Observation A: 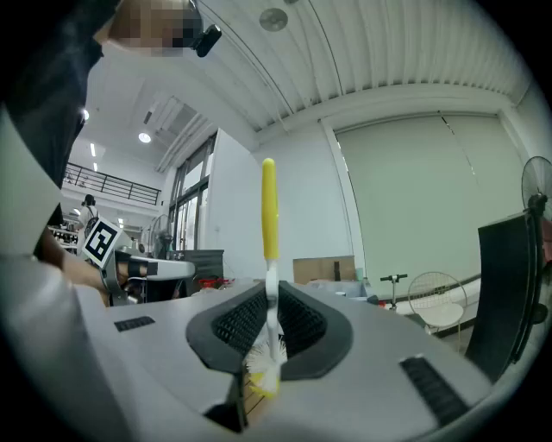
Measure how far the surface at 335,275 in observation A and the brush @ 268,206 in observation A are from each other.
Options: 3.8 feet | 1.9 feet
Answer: 3.8 feet
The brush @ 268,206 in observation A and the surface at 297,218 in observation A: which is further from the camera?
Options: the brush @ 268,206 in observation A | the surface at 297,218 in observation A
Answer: the surface at 297,218 in observation A
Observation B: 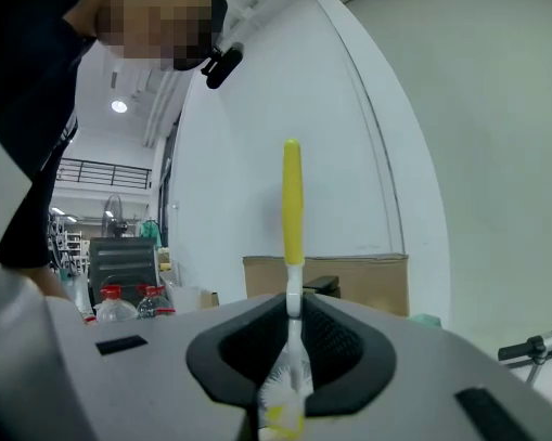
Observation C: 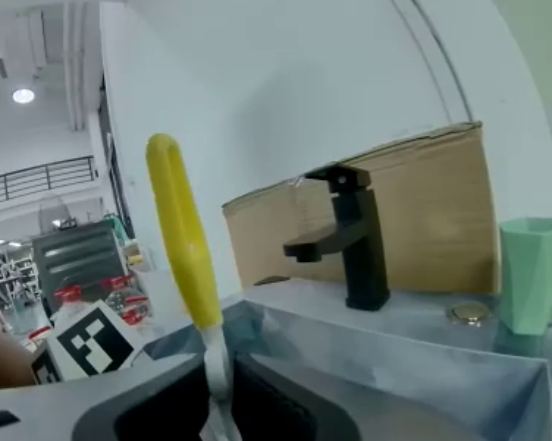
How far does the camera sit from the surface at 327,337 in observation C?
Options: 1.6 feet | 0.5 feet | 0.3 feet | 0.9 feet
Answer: 0.9 feet
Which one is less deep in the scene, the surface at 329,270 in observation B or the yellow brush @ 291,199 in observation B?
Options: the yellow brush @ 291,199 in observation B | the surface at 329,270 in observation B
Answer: the yellow brush @ 291,199 in observation B
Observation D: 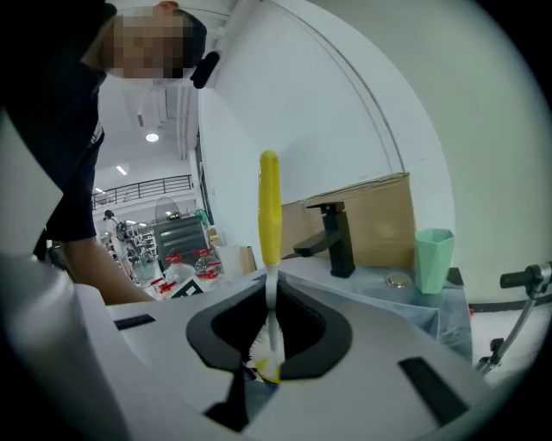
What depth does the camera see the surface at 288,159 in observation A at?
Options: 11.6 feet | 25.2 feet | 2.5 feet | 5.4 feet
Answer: 5.4 feet
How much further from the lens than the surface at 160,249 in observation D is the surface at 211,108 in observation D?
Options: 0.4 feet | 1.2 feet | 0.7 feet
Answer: 1.2 feet
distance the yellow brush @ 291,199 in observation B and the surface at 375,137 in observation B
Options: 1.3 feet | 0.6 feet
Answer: 1.3 feet
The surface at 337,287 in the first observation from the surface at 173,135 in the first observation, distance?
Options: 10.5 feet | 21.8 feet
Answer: 21.8 feet
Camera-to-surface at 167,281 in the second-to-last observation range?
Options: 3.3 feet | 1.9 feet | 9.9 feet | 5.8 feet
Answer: 3.3 feet
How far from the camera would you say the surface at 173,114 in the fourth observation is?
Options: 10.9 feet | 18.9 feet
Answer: 10.9 feet
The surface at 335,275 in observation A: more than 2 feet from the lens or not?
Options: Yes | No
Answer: Yes
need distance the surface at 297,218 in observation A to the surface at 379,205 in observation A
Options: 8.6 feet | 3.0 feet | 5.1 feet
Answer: 3.0 feet
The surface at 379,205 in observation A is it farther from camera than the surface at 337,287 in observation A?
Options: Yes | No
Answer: Yes
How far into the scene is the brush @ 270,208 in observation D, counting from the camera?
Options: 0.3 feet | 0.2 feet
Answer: 0.3 feet
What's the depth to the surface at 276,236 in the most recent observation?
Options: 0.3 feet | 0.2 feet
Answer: 0.3 feet
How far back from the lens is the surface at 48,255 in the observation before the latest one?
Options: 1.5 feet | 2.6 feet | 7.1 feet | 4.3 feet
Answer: 2.6 feet
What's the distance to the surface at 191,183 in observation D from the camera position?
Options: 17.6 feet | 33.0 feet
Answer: 17.6 feet
